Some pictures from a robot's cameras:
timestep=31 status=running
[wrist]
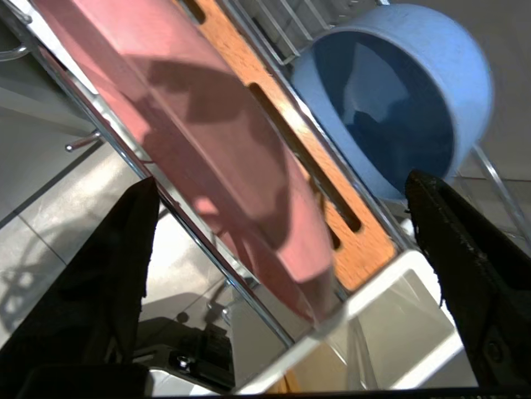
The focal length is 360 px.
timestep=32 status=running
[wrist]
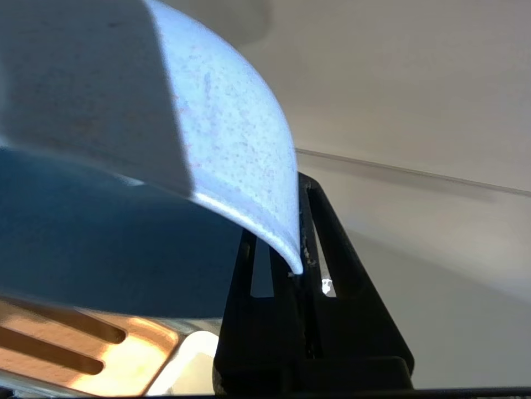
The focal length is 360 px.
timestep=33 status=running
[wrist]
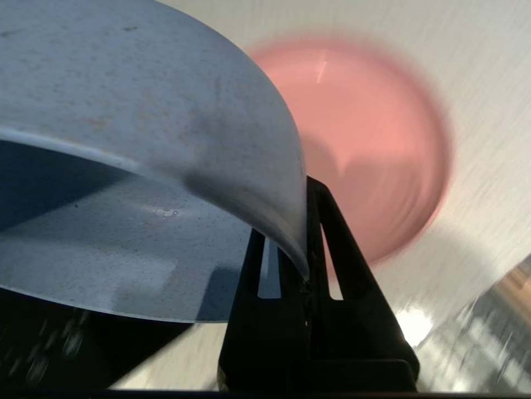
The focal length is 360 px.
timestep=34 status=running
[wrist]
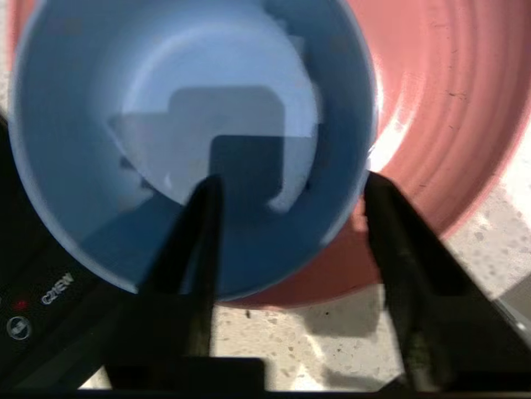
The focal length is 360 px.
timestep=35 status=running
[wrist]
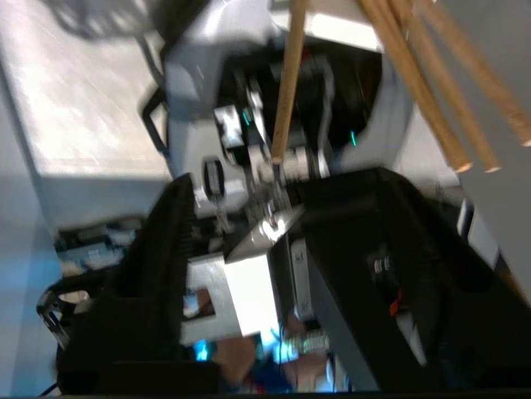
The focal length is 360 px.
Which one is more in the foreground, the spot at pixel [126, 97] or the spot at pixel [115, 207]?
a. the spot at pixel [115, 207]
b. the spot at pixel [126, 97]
b
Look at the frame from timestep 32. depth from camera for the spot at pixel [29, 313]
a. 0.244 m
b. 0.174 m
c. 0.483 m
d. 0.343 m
b
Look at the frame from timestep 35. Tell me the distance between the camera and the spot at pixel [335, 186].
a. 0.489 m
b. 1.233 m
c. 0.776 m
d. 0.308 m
a
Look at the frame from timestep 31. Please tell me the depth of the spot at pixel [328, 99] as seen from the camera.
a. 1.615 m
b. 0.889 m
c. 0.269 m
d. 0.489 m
c
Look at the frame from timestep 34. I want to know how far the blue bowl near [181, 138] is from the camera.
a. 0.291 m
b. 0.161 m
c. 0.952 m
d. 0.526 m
b
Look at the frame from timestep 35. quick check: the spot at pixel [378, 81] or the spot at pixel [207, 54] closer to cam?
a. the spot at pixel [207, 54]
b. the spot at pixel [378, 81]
a
